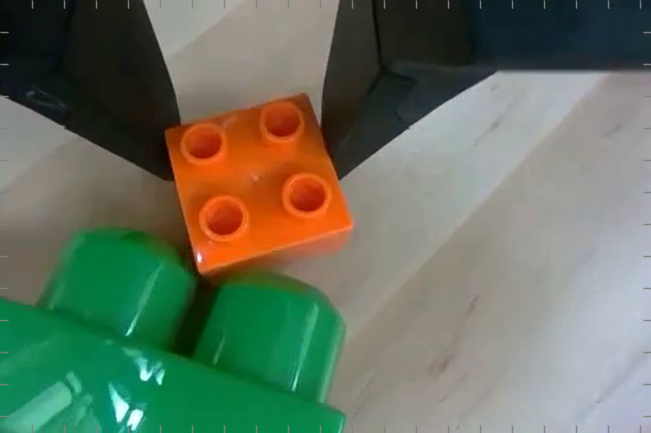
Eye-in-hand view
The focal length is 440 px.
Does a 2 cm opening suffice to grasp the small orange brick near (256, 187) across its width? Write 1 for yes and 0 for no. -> 0
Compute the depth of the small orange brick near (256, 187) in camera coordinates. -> approx. 8.9 cm
